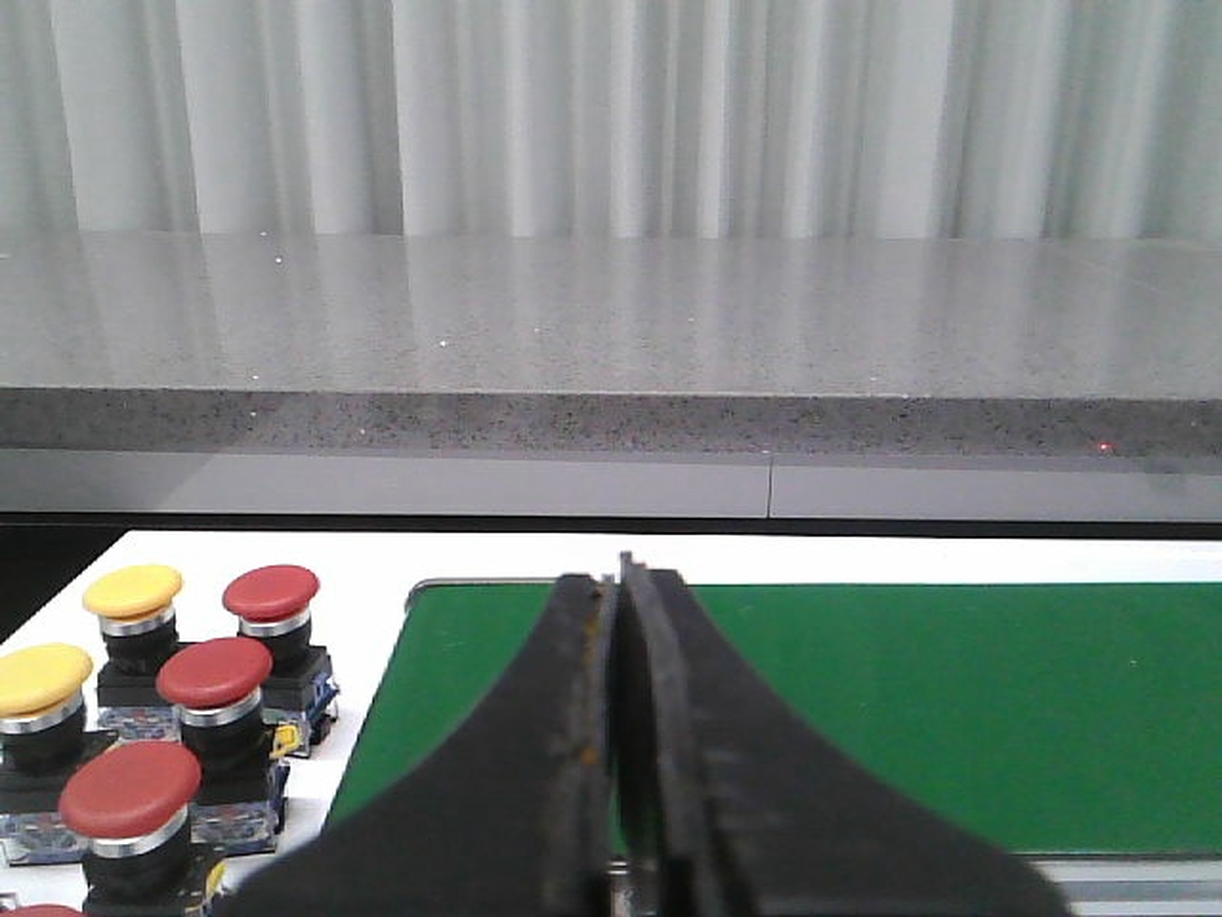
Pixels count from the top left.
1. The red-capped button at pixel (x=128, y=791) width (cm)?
3.8 centimeters
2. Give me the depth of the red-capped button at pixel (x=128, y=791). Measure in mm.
281 millimeters
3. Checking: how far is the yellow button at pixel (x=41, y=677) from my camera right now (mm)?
333 millimeters
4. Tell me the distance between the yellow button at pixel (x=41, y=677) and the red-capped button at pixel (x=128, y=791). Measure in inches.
3.2 inches
